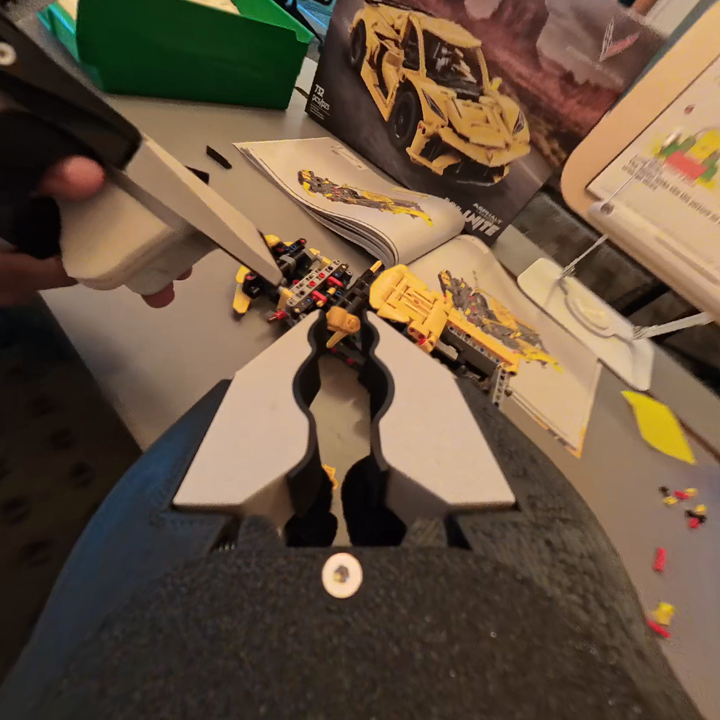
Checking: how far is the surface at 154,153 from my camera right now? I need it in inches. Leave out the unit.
4.2

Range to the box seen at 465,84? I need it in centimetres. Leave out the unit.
42.0

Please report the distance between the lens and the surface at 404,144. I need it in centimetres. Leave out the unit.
48.9

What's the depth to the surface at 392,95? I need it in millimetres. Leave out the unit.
464

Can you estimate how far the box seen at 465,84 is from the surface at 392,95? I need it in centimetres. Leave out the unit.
10.3

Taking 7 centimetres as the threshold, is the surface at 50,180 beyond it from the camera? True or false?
true

